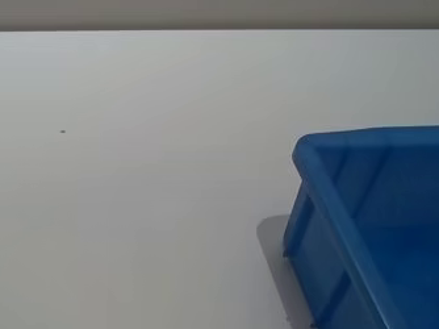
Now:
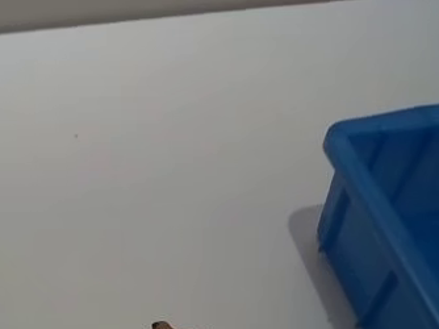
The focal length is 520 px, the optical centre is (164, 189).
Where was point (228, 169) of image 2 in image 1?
[204, 176]
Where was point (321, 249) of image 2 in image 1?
[285, 254]
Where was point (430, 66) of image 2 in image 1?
[400, 97]
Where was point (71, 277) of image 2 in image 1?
[48, 264]
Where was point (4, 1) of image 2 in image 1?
[2, 3]
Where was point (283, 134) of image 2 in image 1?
[258, 148]
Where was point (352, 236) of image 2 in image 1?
[314, 242]
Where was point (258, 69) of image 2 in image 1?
[239, 86]
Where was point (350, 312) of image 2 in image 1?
[307, 314]
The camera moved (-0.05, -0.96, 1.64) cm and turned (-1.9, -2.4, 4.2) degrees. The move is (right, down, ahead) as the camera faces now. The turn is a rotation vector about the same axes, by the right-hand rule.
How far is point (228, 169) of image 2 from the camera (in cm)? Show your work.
Same point in image 1: (204, 176)
Lens distortion: small
Without the rotation = (204, 176) rotated by (1.9, 2.4, -4.2) degrees = (224, 155)
Parallax in y = 155 − 169 = -14 px
Pixels from centre = 155 − 189 = -34 px
Depth = (focal length × move down − pixels from centre × move ahead) ÷ parallax = (520 × (-0.96) − (-34) × 1.64) ÷ (-14) = (-499.2 − (-55.76)) ÷ (-14) = -443.44 ÷ (-14) = 31.7 cm
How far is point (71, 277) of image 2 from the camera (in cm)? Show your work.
Same point in image 1: (48, 264)
Lens distortion: small
Without the rotation = (48, 264) rotated by (1.9, 2.4, -4.2) degrees = (76, 253)
Parallax in y = 253 − 277 = -24 px
Pixels from centre = 253 − 189 = 64 px
Depth = (focal length × move down − pixels from centre × move ahead) ÷ parallax = (520 × (-0.96) − 64 × 1.64) ÷ (-24) = (-499.2 − 104.96) ÷ (-24) = -604.16 ÷ (-24) = 25.2 cm
